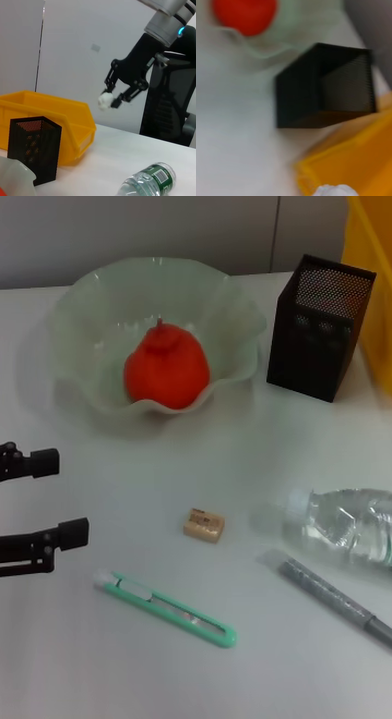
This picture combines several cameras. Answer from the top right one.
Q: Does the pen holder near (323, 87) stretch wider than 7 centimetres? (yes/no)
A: Yes.
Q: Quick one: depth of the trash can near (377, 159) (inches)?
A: 15.8 inches.
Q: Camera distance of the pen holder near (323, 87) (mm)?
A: 390 millimetres.
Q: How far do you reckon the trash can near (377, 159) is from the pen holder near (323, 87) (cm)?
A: 13.2 centimetres.
